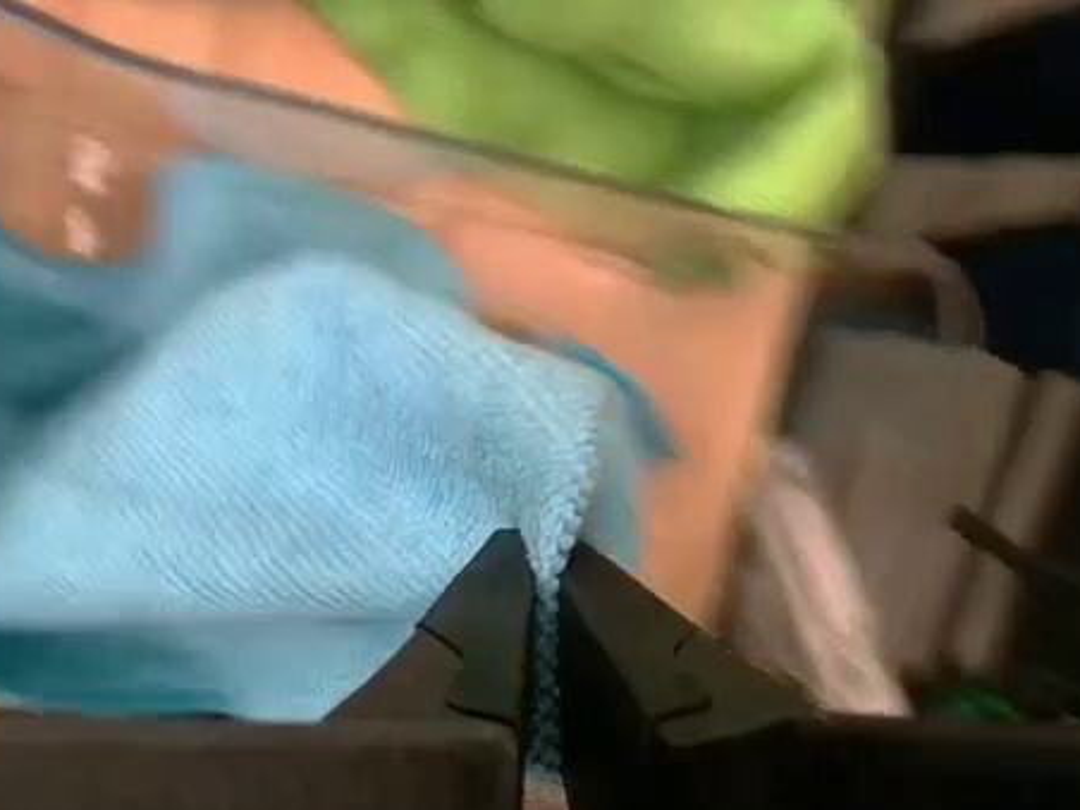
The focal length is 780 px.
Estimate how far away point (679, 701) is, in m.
0.06
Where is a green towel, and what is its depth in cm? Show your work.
Location: (706, 99)
Opposite edges: (412, 113), (882, 113)
Size in pixels = 882 - 412 = 470 px
Real size ≈ 13.9 cm
Distance from the camera = focal length · real size / size in pixels = 780 · 13.9 / 470 = 23.1 cm
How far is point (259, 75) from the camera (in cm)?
22.0
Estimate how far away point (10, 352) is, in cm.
20.4
